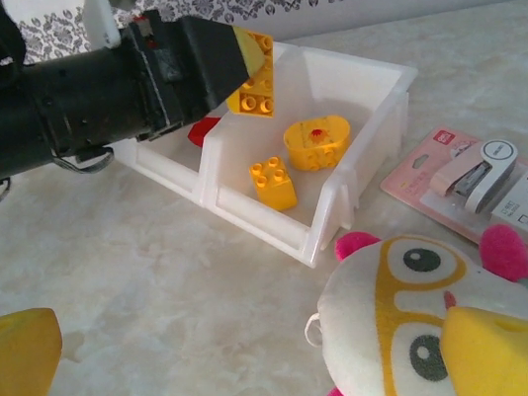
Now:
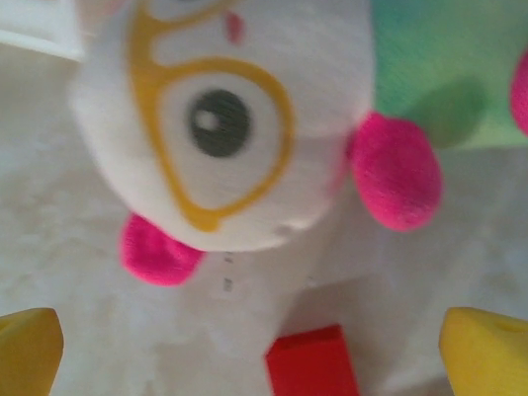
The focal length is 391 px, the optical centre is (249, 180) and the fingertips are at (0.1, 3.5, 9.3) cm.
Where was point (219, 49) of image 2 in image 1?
[437, 312]
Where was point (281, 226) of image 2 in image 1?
out of view
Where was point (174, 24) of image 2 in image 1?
[408, 285]
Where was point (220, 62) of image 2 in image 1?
[437, 320]
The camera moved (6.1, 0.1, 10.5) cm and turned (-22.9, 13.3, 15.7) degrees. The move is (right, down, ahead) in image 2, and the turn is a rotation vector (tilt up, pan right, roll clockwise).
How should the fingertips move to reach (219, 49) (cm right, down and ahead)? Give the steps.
Same point in image 1: (437, 312)
Lens distortion: small
Without the rotation = (437, 312) rotated by (22.9, -13.3, -15.7) degrees = (336, 111)
Parallax in x = 336 - 219 = 117 px
Pixels from centre = 336 - 249 = 87 px
Depth = (focal length * move right - pixels from centre * move ahead) / parallax = (391 * 6.1 - 87 * 10.5) / 117 = (2385.1 - 913.5) / 117 = 1471.6 / 117 = 12.6 cm
Right of the camera = (x - centre x) * depth / focal length = (219 - 249) * 12.6 / 391 = -1.0 cm
Down from the camera = (y - centre y) * depth / focal length = (49 - 180) * 12.6 / 391 = -4.2 cm
Offset = (right, down, depth) - fingertips = (-1.0, -4.2, 12.6) - (0.1, 3.5, 9.3) = (-1.1, -7.7, 3.3) cm
Between the fingers? no
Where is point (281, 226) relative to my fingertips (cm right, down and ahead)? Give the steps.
Same point in image 1: out of view, so can't triangulate
Estimated depth: about 13.7 cm
Right of the camera = (x - centre x) * depth / focal length = (281 - 249) * 13.7 / 391 = 1.1 cm
Down from the camera = (y - centre y) * depth / focal length = (226 - 180) * 13.7 / 391 = 1.6 cm
Offset = (right, down, depth) - fingertips = (1.1, 1.6, 13.7) - (0.1, 3.5, 9.3) = (1.0, -1.9, 4.4) cm
Between the fingers? no
